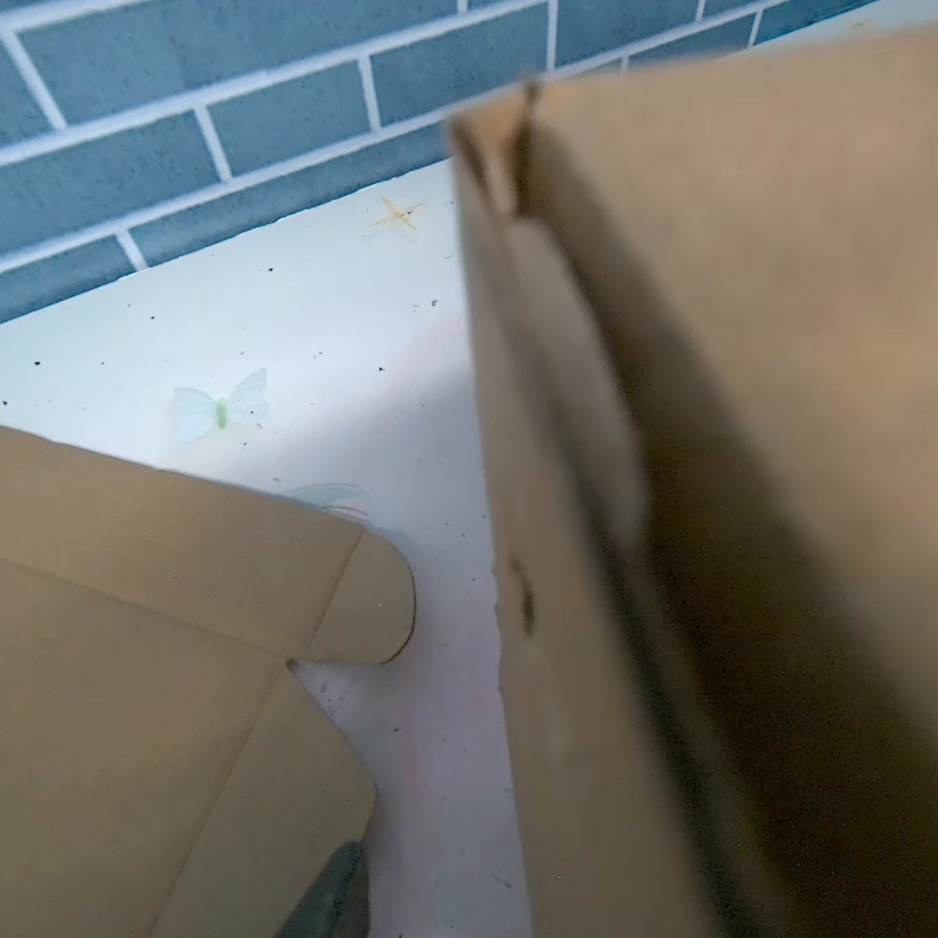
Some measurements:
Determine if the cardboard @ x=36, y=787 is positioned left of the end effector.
yes
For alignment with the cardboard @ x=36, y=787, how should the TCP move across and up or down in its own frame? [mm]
left by 135 mm and down by 49 mm
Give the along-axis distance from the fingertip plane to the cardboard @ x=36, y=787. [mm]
approximately 60 mm
